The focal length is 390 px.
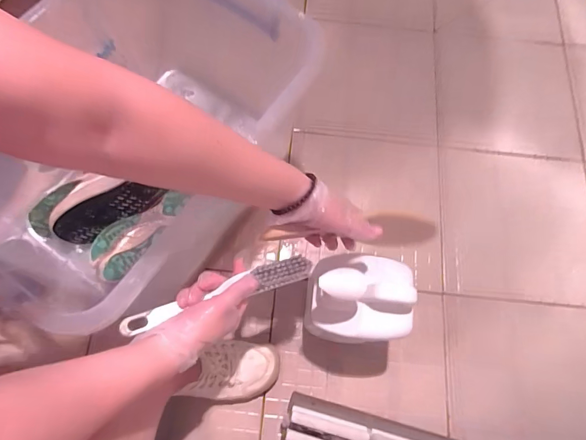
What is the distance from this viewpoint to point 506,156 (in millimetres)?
791

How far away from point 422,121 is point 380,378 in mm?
497

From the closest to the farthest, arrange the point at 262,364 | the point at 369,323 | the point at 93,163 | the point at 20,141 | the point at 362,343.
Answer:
the point at 20,141 < the point at 93,163 < the point at 369,323 < the point at 262,364 < the point at 362,343

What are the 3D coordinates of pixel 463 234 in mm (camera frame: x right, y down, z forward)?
(327, 27, 761)

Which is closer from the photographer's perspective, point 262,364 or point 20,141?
point 20,141

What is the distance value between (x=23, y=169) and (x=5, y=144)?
41.3cm

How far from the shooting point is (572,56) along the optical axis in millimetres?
901

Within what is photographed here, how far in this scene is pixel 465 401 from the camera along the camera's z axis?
661 mm

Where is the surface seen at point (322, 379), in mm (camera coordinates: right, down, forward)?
(48, 266, 656)

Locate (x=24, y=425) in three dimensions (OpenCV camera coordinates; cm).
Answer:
(-18.2, 13.9, 25.8)

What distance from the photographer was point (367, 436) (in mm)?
564

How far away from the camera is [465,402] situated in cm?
66.1

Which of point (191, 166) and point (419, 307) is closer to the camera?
point (191, 166)

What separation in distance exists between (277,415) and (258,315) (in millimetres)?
162

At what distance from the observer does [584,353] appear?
69.6cm

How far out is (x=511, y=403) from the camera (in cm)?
66.6

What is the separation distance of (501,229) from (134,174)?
26.80 inches

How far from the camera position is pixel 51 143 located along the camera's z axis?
0.812ft

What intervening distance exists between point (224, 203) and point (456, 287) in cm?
44.4

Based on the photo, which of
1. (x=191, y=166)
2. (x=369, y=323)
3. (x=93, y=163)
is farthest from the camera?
(x=369, y=323)

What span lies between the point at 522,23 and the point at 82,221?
1005 millimetres

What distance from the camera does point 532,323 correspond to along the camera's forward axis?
2.321ft

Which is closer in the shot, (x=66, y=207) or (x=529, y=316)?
(x=66, y=207)
